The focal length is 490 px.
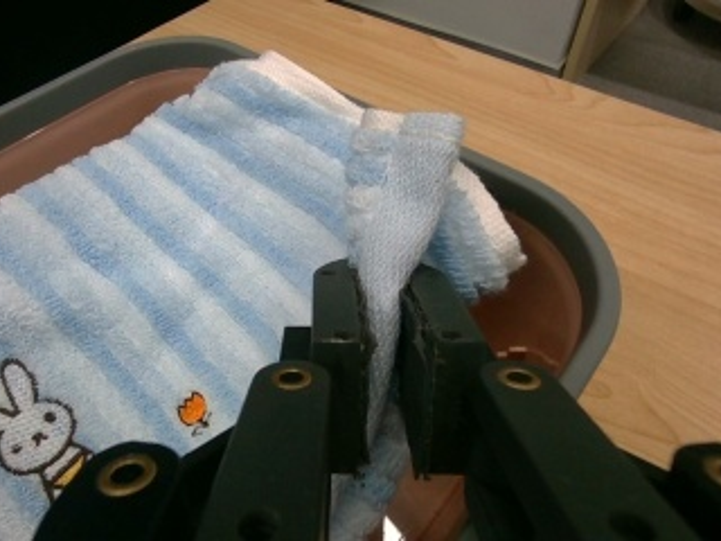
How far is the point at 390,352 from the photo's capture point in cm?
8.8

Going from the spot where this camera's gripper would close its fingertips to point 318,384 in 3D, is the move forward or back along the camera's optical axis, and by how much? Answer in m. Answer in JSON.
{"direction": "back", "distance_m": 0.047}

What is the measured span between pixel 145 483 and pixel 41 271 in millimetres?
101

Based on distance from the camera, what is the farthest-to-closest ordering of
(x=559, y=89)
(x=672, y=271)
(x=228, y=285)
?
(x=559, y=89), (x=672, y=271), (x=228, y=285)

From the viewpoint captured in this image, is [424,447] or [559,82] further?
[559,82]

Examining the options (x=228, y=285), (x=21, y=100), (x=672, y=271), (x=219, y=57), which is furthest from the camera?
(x=672, y=271)

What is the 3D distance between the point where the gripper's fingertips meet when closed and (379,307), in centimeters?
2.3

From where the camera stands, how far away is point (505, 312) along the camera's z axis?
0.143m

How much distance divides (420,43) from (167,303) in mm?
290

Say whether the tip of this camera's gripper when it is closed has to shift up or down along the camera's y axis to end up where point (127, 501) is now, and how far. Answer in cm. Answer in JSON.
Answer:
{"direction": "down", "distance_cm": 1.7}

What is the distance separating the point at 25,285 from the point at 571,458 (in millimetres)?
131

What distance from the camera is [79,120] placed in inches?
7.00

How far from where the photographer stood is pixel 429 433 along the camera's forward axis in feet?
0.245

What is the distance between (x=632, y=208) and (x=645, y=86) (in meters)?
1.278

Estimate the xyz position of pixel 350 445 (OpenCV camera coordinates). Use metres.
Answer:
(-0.002, 0.027, 0.076)

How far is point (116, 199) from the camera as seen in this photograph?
153 mm

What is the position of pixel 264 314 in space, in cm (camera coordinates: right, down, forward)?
(-2.6, 1.2, 13.3)

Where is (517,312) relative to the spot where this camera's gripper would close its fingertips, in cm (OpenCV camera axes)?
(4.1, 0.5, 2.5)

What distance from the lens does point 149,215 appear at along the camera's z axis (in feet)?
0.505

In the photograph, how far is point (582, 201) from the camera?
0.251 meters

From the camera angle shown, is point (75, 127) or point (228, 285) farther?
point (75, 127)

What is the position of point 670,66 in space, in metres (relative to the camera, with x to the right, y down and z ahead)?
(0.820, -0.541, 1.338)

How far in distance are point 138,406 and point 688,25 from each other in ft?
5.978

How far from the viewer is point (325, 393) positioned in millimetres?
64

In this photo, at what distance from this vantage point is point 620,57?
1377 millimetres
